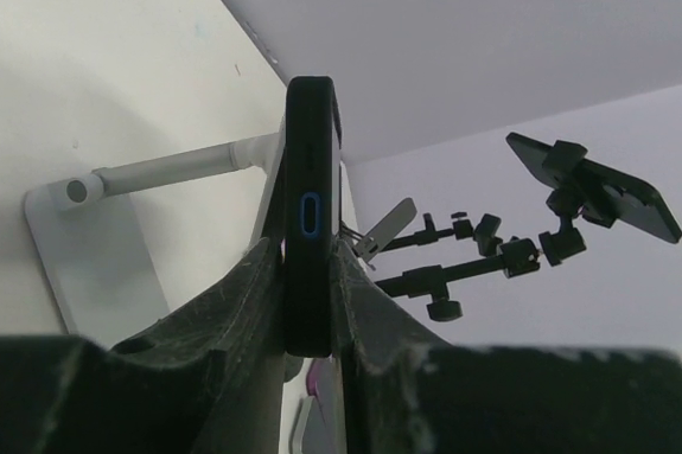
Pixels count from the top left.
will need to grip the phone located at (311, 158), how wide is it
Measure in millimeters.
Maybe 14 mm.
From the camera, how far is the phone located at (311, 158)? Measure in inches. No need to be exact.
Maybe 5 in.
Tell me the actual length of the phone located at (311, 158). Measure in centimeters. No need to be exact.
7 cm.
